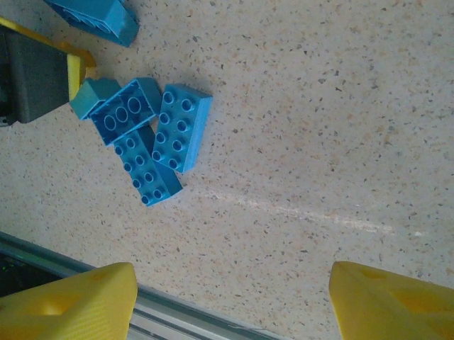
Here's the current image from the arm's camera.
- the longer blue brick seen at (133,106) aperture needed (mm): 32
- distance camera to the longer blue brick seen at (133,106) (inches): 8.7
